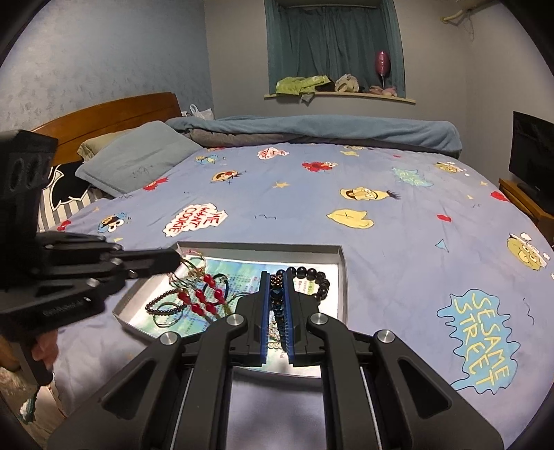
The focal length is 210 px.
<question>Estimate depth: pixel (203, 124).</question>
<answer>1.245 m</answer>
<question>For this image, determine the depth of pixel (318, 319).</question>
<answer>0.078 m</answer>
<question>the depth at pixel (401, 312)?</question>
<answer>0.214 m</answer>
